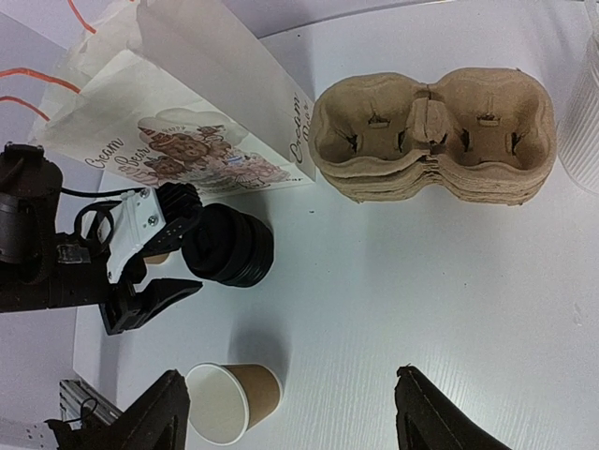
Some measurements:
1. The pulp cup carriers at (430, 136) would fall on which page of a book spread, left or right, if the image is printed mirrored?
left
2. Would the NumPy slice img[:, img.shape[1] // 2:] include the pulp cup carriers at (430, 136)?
yes
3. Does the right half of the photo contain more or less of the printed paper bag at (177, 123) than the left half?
less
